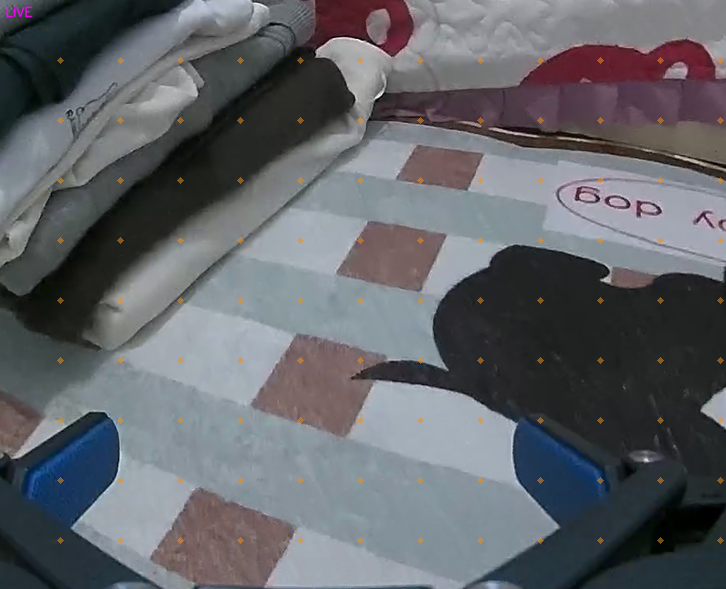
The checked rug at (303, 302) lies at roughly 429 mm from the camera.
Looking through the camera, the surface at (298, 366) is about 386 mm away.
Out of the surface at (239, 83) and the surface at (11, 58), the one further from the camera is the surface at (239, 83).
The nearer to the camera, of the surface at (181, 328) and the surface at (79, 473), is the surface at (79, 473).
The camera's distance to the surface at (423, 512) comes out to 306 mm.
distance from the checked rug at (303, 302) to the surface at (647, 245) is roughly 262 mm
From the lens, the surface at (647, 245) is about 437 mm away.
